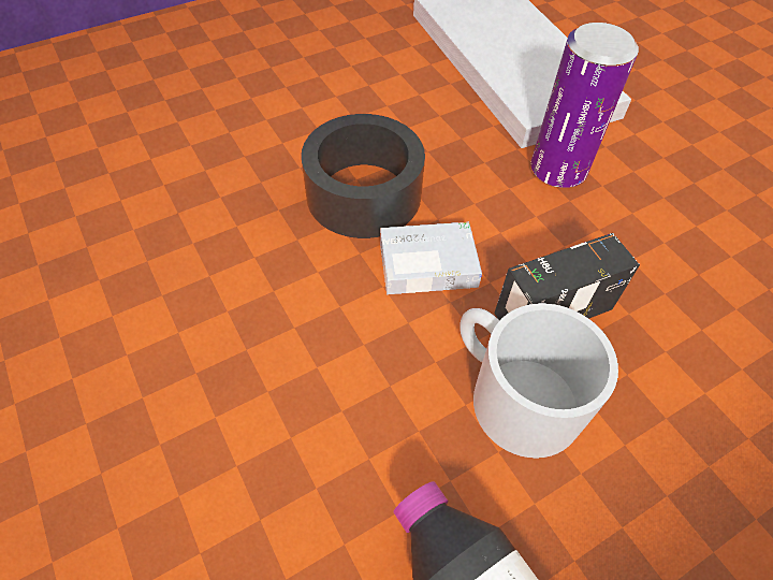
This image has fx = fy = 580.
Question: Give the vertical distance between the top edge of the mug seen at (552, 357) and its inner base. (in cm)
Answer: 6.7 cm

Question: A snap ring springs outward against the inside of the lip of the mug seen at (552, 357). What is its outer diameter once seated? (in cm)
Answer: 6.8 cm

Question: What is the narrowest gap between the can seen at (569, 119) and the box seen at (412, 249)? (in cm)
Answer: 9.8 cm

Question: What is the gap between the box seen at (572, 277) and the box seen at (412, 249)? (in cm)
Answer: 2.6 cm

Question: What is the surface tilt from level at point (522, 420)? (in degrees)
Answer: 90 degrees

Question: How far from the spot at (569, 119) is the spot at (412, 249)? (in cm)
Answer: 16.6 cm

